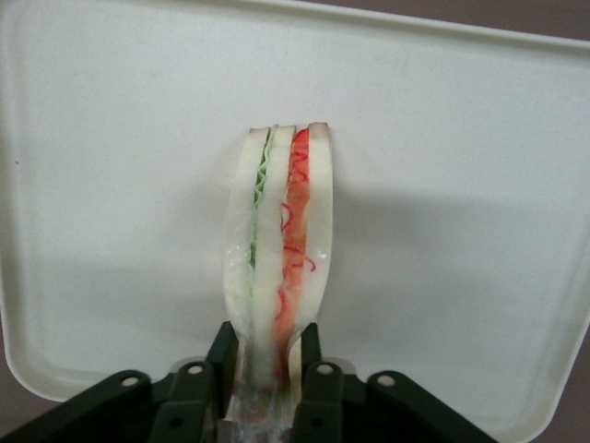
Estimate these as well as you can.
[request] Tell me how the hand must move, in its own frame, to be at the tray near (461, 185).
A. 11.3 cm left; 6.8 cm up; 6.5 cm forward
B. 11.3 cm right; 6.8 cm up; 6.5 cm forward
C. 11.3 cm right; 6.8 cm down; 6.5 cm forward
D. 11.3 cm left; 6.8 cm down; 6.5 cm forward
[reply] B
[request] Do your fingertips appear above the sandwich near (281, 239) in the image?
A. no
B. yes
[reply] A
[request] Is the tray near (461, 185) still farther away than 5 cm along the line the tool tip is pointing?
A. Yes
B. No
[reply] A
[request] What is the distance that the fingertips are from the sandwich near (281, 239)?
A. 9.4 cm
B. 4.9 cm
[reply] B
